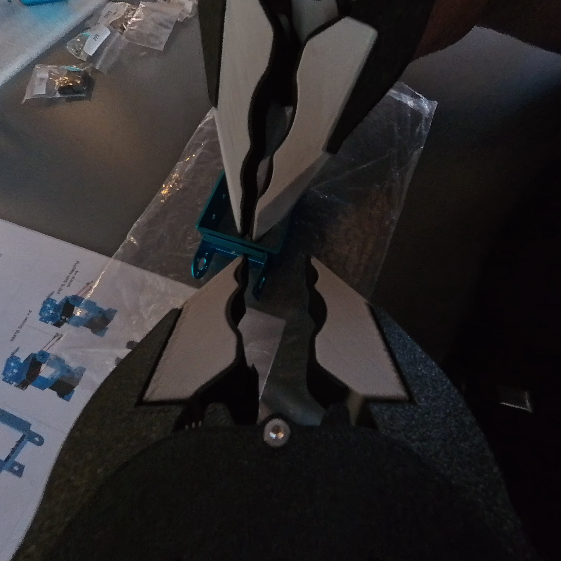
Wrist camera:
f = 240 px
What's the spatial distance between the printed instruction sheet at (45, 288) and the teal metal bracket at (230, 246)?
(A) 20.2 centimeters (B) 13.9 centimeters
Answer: B
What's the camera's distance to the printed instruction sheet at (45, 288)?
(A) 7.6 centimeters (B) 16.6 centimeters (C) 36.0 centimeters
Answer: B
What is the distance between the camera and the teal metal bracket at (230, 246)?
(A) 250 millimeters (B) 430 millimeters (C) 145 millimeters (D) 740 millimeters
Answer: C
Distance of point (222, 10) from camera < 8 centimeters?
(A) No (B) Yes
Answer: A
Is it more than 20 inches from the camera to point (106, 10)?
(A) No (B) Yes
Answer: A
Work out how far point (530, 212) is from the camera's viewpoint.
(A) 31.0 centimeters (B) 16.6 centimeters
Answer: B
